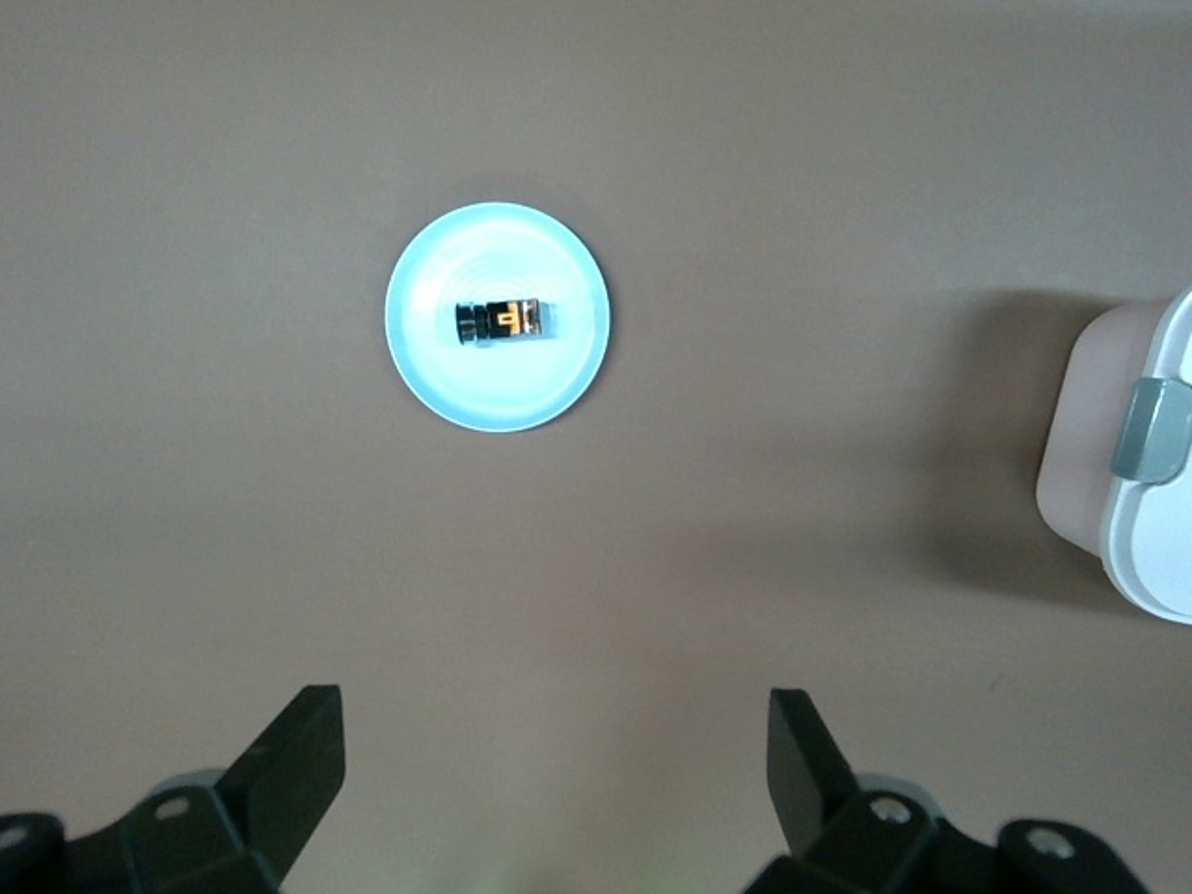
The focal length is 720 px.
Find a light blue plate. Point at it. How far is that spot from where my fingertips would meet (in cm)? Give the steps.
Where the fingertips would meet: at (556, 727), depth ≈ 16.4 cm
Light blue plate: at (498, 250), depth ≈ 59.1 cm
Ahead = object depth - fingertip depth = 59.1 - 16.4 = 42.7 cm
Right of the fingertips ≈ -7.5 cm
Down from the fingertips ≈ -23.0 cm
Total distance = sqrt(ahead^2 + right^2 + down^2) = sqrt(42.7^2 + (-7.5)^2 + (-23.0)^2) = 49.1 cm
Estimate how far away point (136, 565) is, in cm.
65.1
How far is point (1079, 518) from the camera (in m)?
0.53
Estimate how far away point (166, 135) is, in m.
0.59
